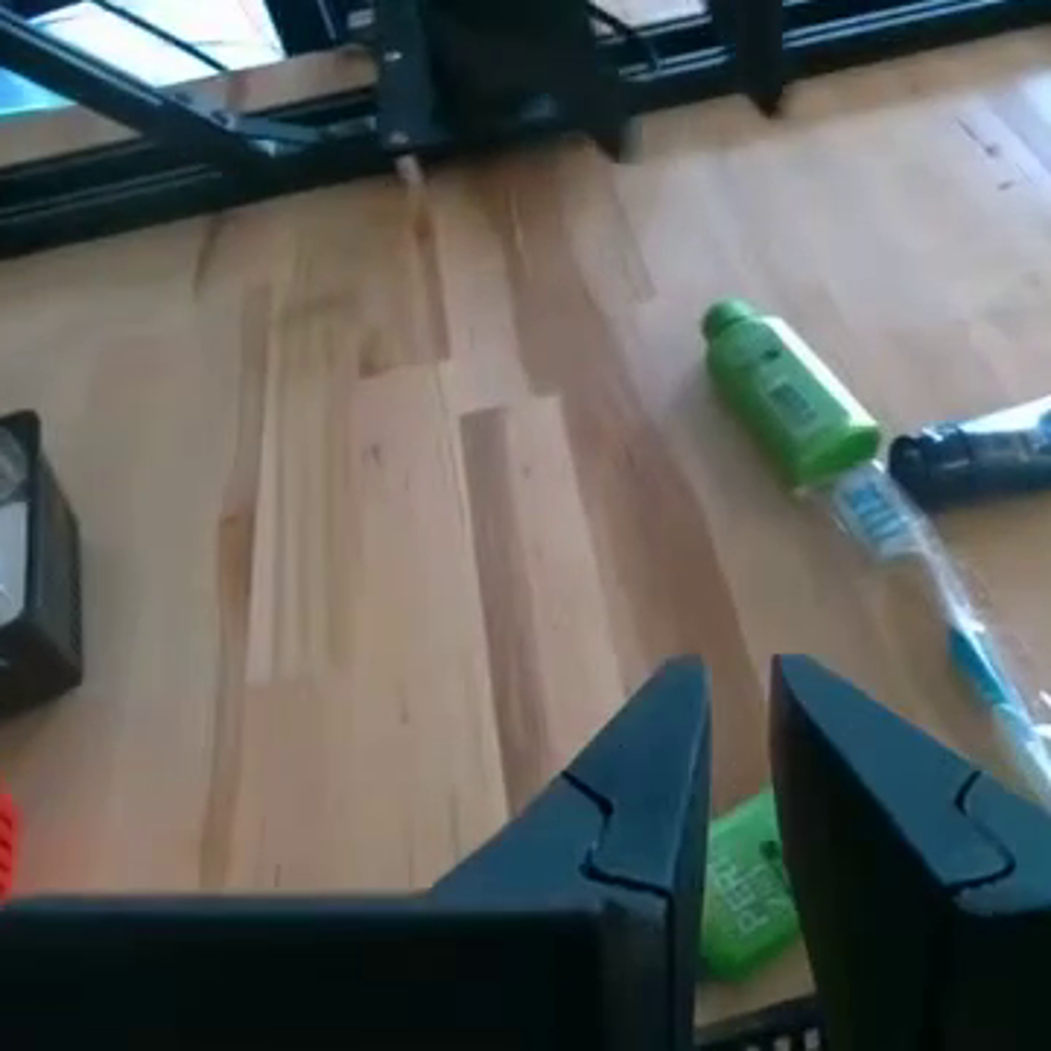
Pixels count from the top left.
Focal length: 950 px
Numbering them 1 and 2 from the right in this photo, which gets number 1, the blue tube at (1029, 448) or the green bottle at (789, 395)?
the blue tube
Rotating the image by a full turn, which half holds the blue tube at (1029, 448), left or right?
right
